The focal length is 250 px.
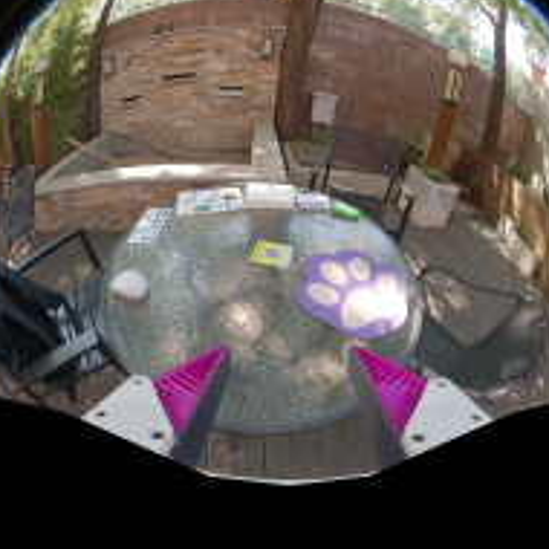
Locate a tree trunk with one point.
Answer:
(304,36)

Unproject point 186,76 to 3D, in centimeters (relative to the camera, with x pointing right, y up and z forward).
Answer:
(-118.4, 247.6, 231.5)

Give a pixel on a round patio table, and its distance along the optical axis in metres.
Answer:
(241, 325), 0.462 metres

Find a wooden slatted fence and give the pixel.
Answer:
[504,203]

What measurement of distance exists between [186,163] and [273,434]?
3.151 meters

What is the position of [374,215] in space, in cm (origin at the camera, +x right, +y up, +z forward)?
(61.2, 36.0, 144.2)

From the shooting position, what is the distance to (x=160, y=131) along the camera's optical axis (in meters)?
2.810

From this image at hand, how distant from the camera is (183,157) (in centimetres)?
294.8

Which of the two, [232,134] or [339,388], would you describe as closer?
[339,388]

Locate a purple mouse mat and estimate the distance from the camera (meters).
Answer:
[353, 290], 0.543 meters

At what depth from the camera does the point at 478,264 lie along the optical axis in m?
1.929

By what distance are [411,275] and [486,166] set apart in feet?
13.118

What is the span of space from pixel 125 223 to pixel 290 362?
6.235 feet

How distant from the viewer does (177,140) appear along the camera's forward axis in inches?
115.60

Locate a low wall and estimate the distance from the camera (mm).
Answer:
(180, 171), 1555 mm

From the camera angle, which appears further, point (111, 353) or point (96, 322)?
point (96, 322)

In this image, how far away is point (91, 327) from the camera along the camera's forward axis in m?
0.708

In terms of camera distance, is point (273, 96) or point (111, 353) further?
point (273, 96)

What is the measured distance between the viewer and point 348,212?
0.768 m

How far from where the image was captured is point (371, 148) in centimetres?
145.9

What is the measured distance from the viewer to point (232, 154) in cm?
308.1

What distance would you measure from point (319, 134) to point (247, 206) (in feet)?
10.209
